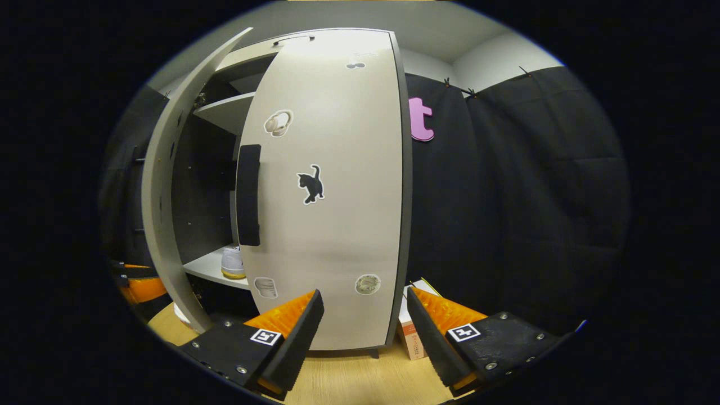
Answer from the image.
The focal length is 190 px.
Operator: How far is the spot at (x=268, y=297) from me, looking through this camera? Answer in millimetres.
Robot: Around 237 mm.
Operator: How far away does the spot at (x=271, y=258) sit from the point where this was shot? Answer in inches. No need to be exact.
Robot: It's 9 in away.
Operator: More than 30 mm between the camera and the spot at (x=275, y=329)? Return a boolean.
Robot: true
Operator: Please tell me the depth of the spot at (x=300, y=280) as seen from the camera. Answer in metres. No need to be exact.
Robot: About 0.25 m.
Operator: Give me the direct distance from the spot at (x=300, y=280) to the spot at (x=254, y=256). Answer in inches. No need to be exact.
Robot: Best guess: 3 in.
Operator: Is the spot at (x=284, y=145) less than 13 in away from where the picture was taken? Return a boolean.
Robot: true
